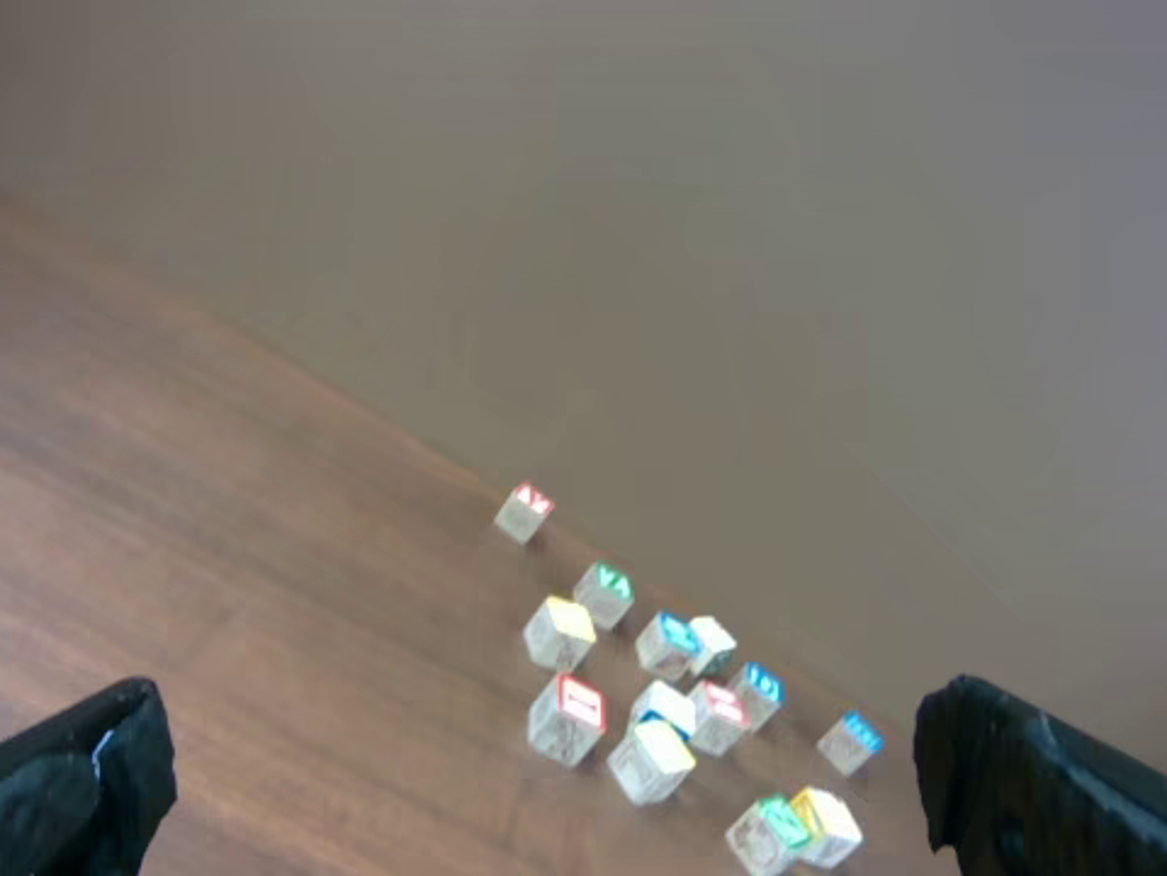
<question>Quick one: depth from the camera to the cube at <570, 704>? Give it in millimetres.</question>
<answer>Around 417 millimetres</answer>
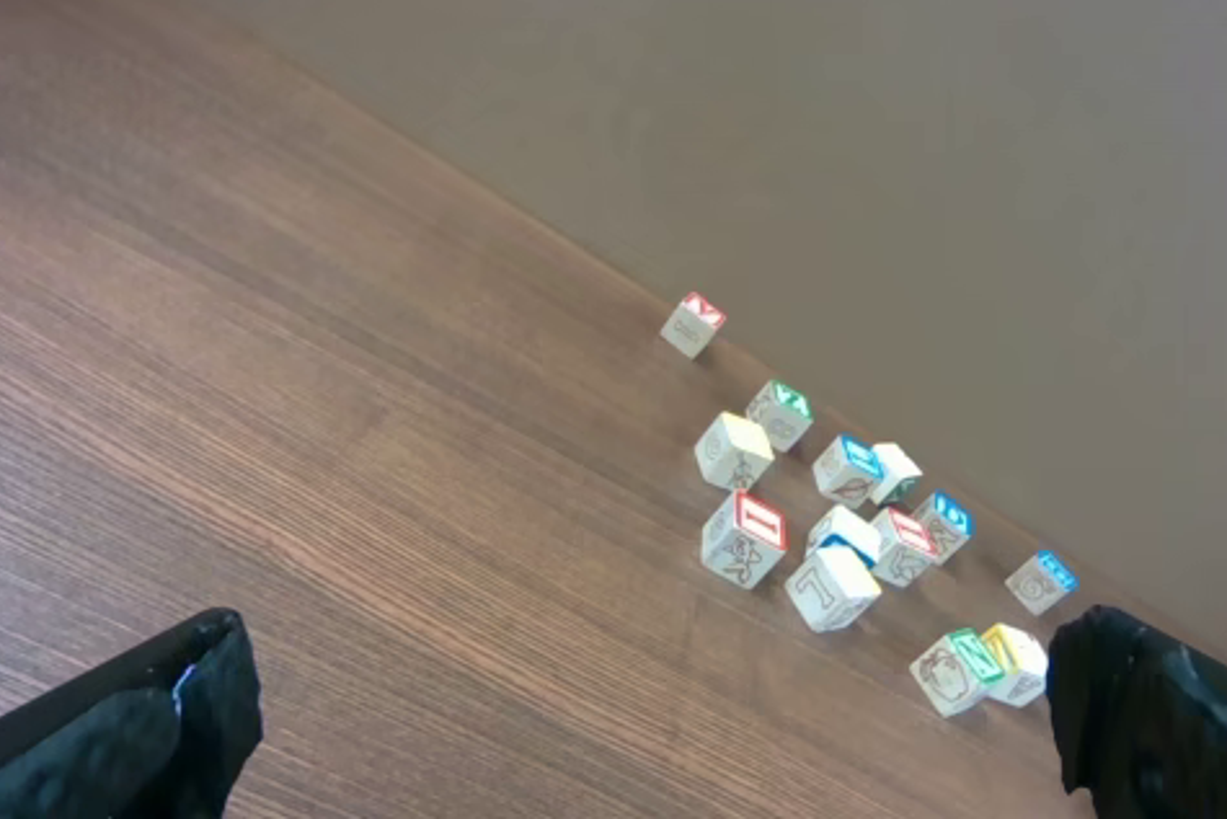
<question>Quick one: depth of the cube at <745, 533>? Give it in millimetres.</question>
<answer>Around 403 millimetres</answer>
